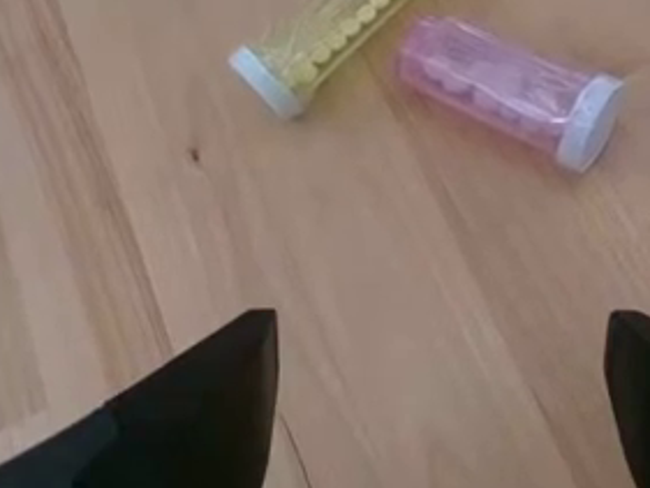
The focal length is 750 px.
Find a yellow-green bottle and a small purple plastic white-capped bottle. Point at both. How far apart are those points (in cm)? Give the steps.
Yellow-green bottle: pixel (285, 63), depth ~ 22.9 cm
Small purple plastic white-capped bottle: pixel (542, 102), depth ~ 20.5 cm
Difference across the image ~ 7.5 cm
Depth difference = 22.9 - 20.5 = 2.4 cm
Straight-line distance = sqrt(difference across the image**2 + depth difference**2) = sqrt(7.5**2 + 2.4**2) = 7.9 cm
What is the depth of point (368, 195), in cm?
23.2
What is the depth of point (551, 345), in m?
0.207
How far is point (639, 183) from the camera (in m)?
0.212
